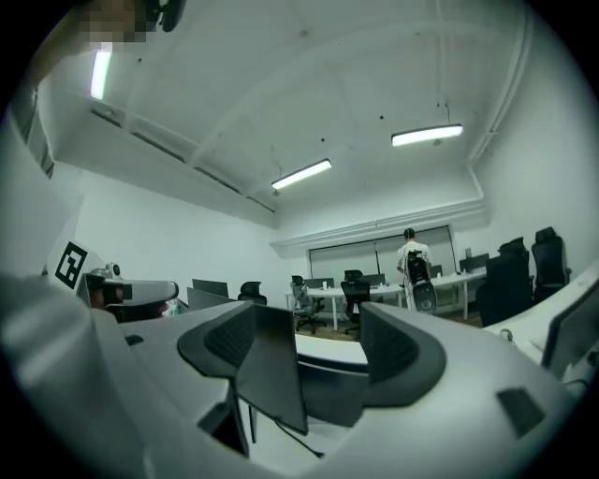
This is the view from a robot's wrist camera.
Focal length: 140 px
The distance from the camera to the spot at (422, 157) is 2.37 m.
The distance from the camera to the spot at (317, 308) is 2.78 m.
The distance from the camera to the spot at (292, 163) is 2.90 m.
